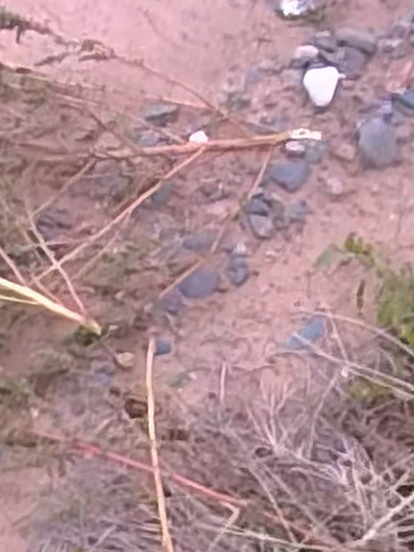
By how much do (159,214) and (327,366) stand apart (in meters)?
0.30

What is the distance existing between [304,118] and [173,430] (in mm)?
526

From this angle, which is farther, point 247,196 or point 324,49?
point 324,49

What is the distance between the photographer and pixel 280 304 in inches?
41.52

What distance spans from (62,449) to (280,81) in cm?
68.0

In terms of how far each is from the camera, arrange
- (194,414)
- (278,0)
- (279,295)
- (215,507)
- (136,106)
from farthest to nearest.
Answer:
(278,0), (136,106), (279,295), (194,414), (215,507)

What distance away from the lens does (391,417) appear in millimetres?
957

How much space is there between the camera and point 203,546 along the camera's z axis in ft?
2.71

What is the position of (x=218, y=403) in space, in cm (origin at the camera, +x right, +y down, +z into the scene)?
(1.3, 15.2, 97.3)

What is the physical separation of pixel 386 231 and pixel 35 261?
46.9 cm

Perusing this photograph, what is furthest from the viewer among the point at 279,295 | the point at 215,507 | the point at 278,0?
the point at 278,0

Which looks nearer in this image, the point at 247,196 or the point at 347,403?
the point at 347,403

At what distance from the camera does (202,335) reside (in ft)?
3.34

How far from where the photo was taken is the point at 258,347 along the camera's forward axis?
1019mm

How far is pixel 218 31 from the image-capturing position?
4.252 ft

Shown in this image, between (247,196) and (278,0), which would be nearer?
(247,196)

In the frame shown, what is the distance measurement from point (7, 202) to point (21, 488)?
1.143 feet

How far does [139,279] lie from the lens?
102.0 centimetres

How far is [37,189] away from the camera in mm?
1062

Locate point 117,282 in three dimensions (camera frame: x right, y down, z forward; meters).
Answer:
(-0.113, 0.008, 1.019)

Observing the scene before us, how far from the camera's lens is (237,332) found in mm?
1033

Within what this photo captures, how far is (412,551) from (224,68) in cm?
77.6

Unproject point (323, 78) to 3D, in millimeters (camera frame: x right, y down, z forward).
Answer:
(168, -285, 1176)
